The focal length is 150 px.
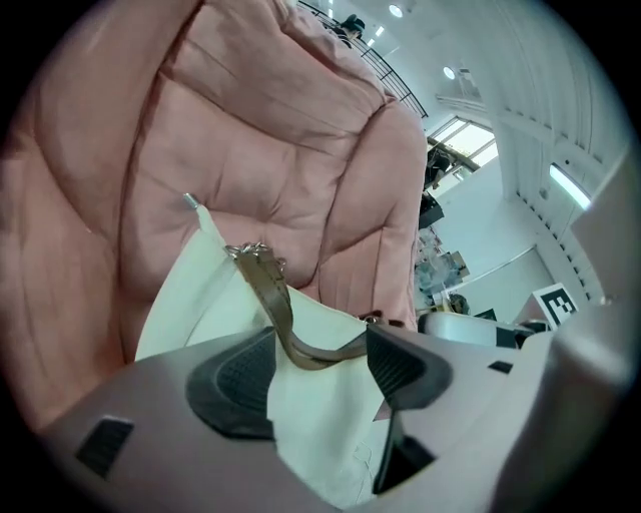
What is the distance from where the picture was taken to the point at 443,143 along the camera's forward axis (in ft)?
10.301

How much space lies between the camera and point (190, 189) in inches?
6.08

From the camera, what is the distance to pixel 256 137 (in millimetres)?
182

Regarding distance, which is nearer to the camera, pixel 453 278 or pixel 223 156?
pixel 223 156

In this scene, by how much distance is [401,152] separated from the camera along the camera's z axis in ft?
0.835

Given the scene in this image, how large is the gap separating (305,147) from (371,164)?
0.433 feet

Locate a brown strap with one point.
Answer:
[275, 305]

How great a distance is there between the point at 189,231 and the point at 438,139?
20.473ft

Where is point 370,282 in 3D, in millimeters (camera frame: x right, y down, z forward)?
(95, 51, 279)

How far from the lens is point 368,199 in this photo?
0.280m

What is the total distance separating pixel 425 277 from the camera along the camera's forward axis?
247.2 cm

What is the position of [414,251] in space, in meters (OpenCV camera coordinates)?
(0.205, -0.007, 0.300)

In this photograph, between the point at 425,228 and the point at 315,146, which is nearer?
the point at 315,146

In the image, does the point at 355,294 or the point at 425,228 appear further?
the point at 425,228

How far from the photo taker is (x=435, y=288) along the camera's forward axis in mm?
2394

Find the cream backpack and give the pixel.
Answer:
[321,432]

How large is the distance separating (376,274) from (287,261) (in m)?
0.172

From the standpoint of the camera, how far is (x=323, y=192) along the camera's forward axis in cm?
27.1

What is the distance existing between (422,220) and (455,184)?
65.83 inches
